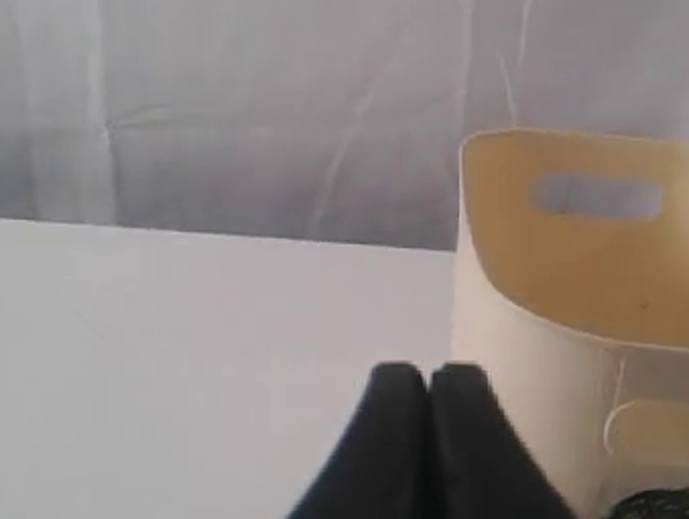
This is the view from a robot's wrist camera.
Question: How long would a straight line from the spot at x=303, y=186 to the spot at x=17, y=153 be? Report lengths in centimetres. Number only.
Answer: 22.5

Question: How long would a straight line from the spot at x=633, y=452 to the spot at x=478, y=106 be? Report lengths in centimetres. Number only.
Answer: 44.4

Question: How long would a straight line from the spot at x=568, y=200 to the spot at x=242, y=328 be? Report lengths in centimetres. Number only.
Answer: 21.8

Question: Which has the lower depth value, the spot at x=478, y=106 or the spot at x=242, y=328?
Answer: spot at x=242, y=328

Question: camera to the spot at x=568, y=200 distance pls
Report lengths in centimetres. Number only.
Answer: 60.4

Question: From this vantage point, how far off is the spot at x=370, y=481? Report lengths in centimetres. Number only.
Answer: 9.0

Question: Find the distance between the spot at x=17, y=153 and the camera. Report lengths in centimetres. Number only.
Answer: 80.8

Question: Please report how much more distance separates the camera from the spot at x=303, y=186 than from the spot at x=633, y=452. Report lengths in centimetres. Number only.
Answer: 43.7

